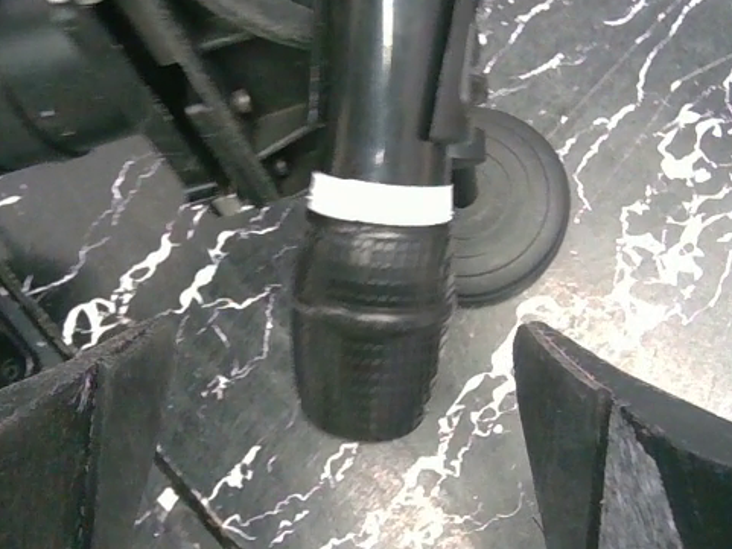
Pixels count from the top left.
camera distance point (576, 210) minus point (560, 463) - 9.6 inches
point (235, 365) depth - 15.1 inches
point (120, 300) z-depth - 16.0 inches
